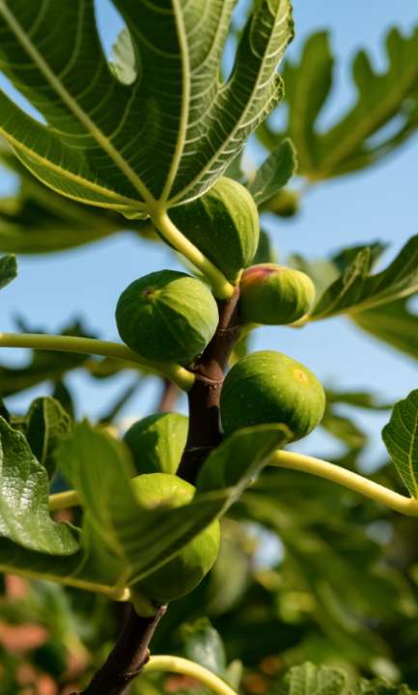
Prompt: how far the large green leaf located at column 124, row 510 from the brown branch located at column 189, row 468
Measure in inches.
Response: My estimate is 4.2 in.

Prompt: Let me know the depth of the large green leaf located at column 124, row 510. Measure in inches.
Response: The depth is 16.6 in.

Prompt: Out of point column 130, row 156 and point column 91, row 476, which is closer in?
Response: Closer: point column 91, row 476

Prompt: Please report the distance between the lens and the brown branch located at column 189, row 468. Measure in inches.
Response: Looks like 20.7 in.

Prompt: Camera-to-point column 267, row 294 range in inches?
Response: 21.9 in.

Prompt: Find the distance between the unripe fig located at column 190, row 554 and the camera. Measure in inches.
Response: About 18.8 in from the camera.

